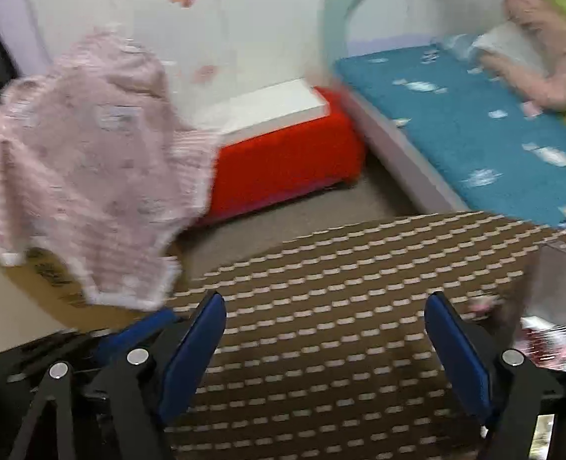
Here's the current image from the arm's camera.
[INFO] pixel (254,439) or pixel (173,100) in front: Pixel (254,439)
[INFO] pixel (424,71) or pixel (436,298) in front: Pixel (436,298)
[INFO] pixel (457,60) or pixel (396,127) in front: Pixel (396,127)
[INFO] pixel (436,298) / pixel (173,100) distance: 1002 mm
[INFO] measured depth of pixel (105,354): 135 mm
